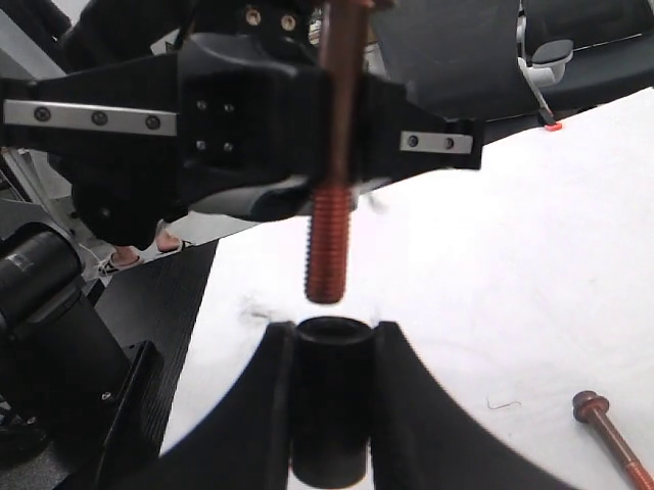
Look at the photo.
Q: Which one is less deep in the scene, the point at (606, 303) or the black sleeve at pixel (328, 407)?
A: the black sleeve at pixel (328, 407)
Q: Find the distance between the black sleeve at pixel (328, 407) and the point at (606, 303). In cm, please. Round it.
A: about 33 cm
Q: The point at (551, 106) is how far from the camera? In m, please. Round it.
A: about 1.51 m
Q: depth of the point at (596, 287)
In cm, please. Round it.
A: about 38 cm
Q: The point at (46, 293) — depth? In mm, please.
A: about 386 mm
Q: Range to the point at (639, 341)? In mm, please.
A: about 327 mm
